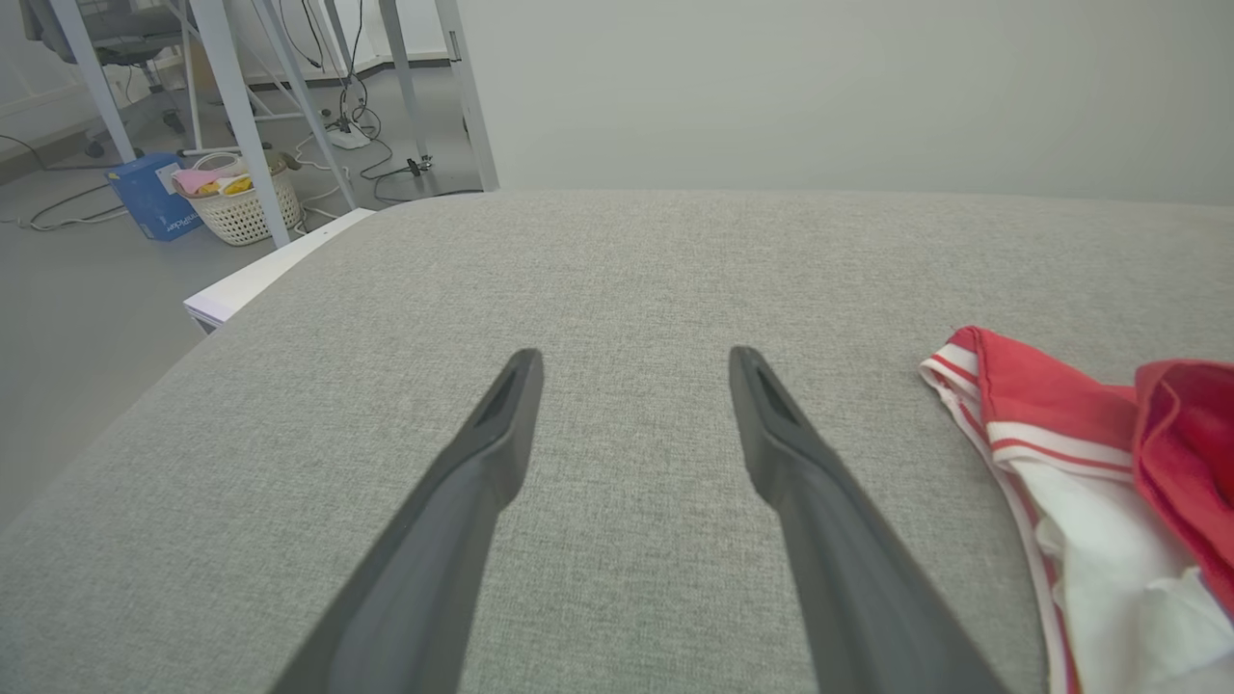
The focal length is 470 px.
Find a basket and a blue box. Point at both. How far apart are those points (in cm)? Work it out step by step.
Basket: at (236, 188), depth ~ 115.1 cm
Blue box: at (148, 192), depth ~ 121.4 cm
Offset in the image plane ~ 31.1 cm
Depth offset = 121.4 - 115.1 = 6.3 cm
Total distance = sqrt(offset in the image plane**2 + depth offset**2) = sqrt(31.1**2 + 6.3**2) = 31.7 cm
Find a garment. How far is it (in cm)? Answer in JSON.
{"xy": [1060, 434], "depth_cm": 16.5}
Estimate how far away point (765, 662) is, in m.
0.141
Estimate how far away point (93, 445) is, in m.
0.240
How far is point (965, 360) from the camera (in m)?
0.199
